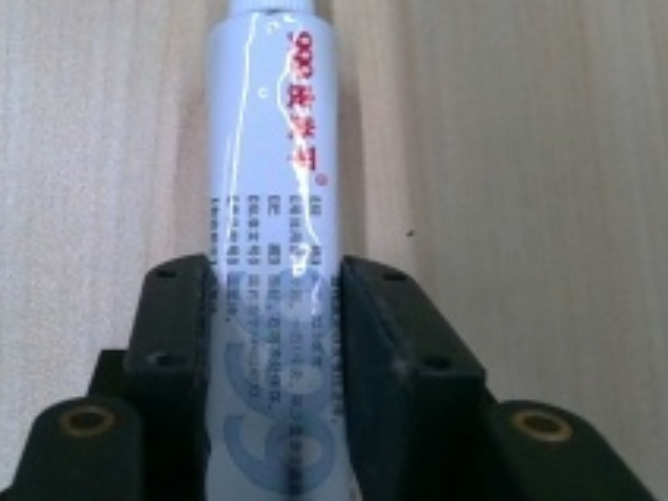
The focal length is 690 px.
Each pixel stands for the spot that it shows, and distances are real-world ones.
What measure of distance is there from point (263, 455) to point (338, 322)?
0.019 metres

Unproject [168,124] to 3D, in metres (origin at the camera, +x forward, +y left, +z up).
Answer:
(0.124, 0.031, 0.023)

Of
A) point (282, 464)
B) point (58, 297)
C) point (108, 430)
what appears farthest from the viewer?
point (58, 297)

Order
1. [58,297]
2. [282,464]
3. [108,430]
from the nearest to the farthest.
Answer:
1. [108,430]
2. [282,464]
3. [58,297]

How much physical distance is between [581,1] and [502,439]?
9.9 cm

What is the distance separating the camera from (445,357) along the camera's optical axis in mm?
70

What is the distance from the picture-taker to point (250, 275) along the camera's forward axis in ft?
0.275

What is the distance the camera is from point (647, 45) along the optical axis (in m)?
0.135

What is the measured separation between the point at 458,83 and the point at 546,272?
37mm

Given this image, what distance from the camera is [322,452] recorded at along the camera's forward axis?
8.3 centimetres

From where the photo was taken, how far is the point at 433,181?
127mm

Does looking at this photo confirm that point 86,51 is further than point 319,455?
Yes

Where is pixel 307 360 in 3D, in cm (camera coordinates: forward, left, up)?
(8.3, 0.3, -1.3)

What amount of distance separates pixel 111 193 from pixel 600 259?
86 millimetres

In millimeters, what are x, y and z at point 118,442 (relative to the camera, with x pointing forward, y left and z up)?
(58, 19, -17)

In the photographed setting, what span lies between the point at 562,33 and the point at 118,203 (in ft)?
0.283

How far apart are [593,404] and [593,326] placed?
0.51 inches

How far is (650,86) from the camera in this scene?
0.134m

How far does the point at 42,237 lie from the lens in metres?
0.118

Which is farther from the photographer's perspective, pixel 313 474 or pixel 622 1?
pixel 622 1

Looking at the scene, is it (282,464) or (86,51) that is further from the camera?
(86,51)

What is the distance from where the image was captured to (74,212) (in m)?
0.120

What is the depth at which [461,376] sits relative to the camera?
68mm
